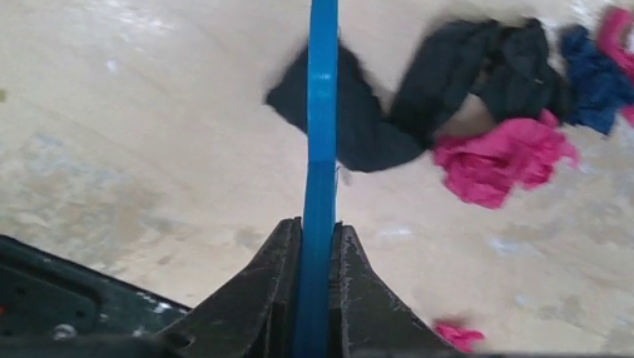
Looking at this photo, is the spot at (82, 331) farther from the camera than the spot at (431, 35)? Answer yes or no. yes
Tell me the distance from the camera to the spot at (520, 272). Tell me briefly. Roughly 0.35 m from the viewpoint.
am i right that the spot at (229, 18) is further from camera than the spot at (145, 269)
Answer yes or no. no
